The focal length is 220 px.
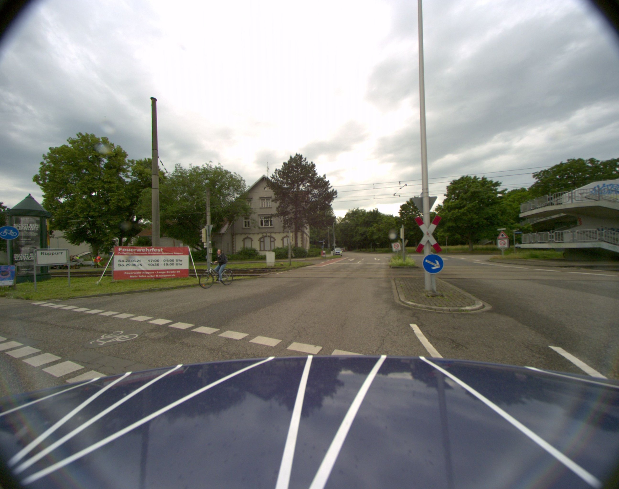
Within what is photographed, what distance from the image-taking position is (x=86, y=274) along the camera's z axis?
2100 centimetres

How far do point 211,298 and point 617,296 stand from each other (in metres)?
12.7

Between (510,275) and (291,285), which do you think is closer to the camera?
(291,285)

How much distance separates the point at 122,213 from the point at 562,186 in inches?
2983

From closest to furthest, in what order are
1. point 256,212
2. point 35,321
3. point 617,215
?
point 35,321 → point 617,215 → point 256,212

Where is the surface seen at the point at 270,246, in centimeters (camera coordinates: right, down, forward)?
(-727, -9, 3976)

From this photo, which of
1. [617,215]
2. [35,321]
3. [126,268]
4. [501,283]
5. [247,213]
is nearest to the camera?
[35,321]

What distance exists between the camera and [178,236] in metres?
32.5

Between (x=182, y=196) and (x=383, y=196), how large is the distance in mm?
27094

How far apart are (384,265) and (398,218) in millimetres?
32058

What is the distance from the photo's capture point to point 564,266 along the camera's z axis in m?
14.0

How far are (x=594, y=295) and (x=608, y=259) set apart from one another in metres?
17.1

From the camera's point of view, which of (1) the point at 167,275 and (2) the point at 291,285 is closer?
(2) the point at 291,285

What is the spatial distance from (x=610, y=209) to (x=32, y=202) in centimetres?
3724

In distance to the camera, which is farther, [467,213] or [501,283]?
[467,213]

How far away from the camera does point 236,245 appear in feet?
131

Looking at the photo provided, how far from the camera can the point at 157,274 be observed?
1189 centimetres

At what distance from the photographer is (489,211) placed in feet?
110

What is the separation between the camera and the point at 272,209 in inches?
1553

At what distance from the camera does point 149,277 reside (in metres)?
11.8

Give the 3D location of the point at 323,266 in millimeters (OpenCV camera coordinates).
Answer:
(1221, 1841, 20685)

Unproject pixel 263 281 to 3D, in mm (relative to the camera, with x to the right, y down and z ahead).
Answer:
(-2712, 1957, 12418)

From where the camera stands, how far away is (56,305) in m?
7.49
